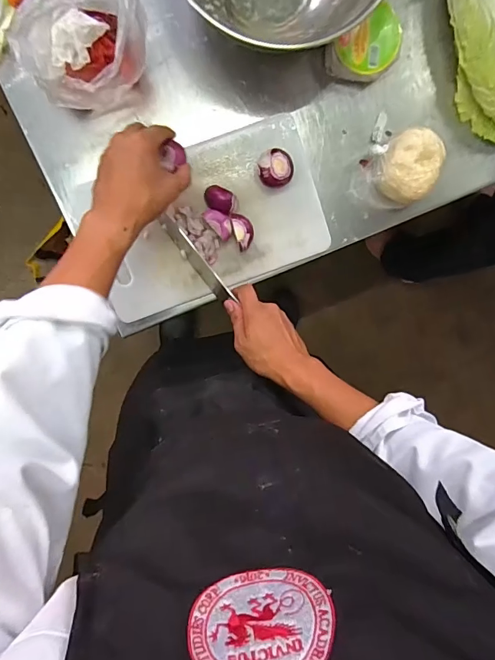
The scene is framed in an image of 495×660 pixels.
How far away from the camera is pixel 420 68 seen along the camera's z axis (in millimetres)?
591

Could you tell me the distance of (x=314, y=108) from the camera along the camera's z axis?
581mm

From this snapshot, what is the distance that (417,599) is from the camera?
0.17 metres

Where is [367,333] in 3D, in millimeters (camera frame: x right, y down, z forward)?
(423, 11, 1464)

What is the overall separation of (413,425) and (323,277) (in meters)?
1.03

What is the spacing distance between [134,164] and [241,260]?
8.24 inches

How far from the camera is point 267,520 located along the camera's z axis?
0.24 m

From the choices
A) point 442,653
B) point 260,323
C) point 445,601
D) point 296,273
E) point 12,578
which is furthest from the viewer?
point 296,273

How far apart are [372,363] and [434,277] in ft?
1.18

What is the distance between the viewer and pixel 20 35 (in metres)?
0.41

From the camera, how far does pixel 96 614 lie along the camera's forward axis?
18.5 cm

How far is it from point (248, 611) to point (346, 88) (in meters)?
0.63

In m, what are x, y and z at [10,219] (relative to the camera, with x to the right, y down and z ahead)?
(-0.807, -0.377, 1.417)

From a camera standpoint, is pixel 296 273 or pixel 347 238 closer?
pixel 347 238

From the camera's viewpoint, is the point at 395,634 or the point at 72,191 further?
the point at 72,191

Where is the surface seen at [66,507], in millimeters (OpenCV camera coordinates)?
(-131, 128, 300)

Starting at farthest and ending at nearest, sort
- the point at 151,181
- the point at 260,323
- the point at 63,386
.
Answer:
the point at 260,323 → the point at 151,181 → the point at 63,386

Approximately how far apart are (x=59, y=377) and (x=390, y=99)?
1.876ft

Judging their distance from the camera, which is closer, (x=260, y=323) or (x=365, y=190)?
(x=260, y=323)

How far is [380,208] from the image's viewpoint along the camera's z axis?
61.3 centimetres

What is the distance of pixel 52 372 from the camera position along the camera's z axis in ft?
1.09

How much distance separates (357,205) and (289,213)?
10.2cm

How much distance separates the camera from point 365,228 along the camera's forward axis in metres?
0.62
